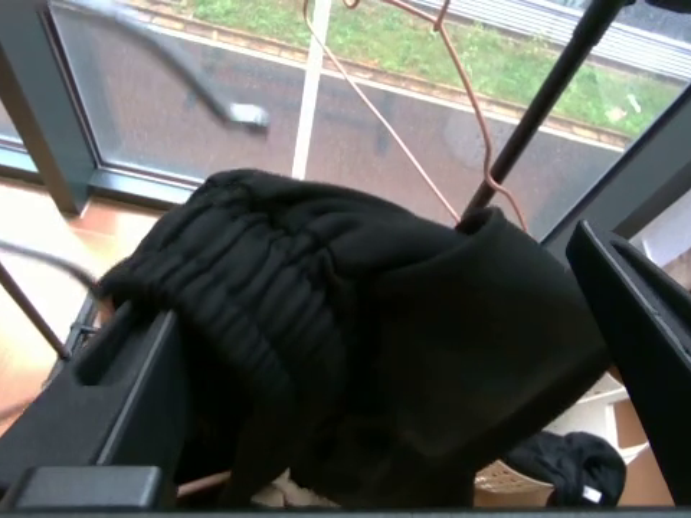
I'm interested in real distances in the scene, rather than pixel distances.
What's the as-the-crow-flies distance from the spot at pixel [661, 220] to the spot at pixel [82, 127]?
I'd say 166.6 cm.
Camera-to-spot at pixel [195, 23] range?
Close to 106.0 cm.
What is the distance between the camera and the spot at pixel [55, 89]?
118.5 cm from the camera.
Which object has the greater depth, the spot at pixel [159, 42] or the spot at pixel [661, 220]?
The spot at pixel [661, 220] lies farther out.
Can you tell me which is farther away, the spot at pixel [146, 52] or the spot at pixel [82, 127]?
The spot at pixel [82, 127] is the farther one.
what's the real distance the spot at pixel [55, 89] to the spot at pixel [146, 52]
25.9 cm or so.
